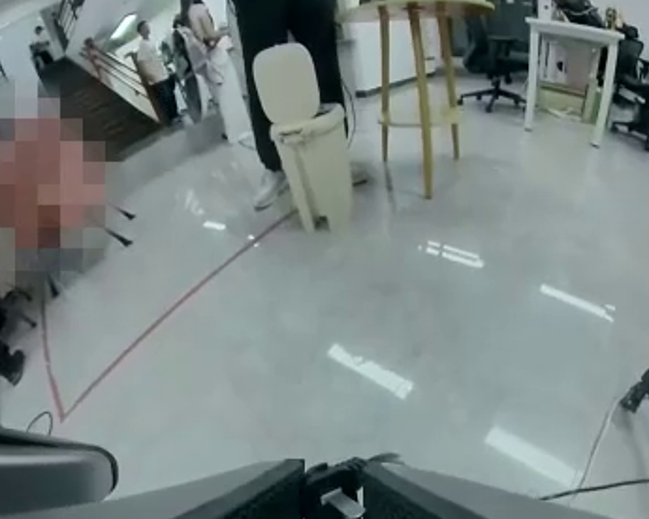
need distance pixel (411, 70) to pixel (318, 352)
Measure in centimetres. Tell me briefly.
Answer:
approx 461.2 cm
Which of pixel (179, 324) or pixel (339, 177) is the shorter distance from the camera? Answer in a sentence.
Answer:
The closer one is pixel (179, 324).
Verify: pixel (318, 352) has smaller depth from the camera than pixel (288, 235). Reply YES or NO.
Answer:
YES
Tell me how far into the scene pixel (411, 70) sits, measured from the camera. Measure in centimetres. Tell me briefly.
Answer:
388.7 cm.
Tell me the distance between pixel (198, 311) and pixel (339, 177). Measure in centimetres. Tell me briefly.
Answer:
Around 66.9 cm.
